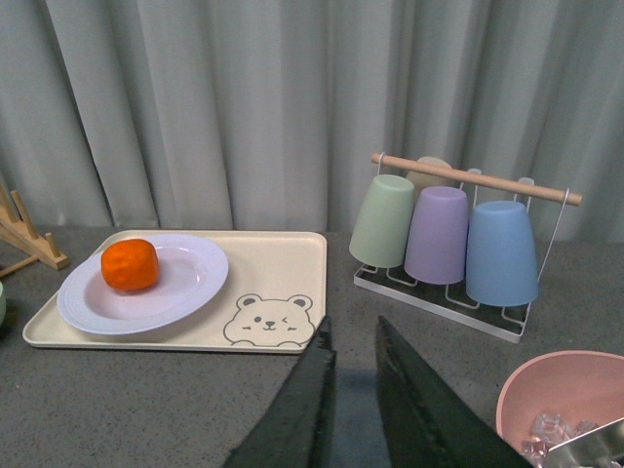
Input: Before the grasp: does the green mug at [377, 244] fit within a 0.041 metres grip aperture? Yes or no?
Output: No.
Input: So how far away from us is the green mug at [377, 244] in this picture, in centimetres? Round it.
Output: 50 centimetres.
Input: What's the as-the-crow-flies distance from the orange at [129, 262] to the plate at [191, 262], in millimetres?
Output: 110 millimetres.
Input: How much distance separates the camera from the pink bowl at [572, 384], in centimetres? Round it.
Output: 33 centimetres.
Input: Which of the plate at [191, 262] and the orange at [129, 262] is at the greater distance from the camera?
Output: The plate.
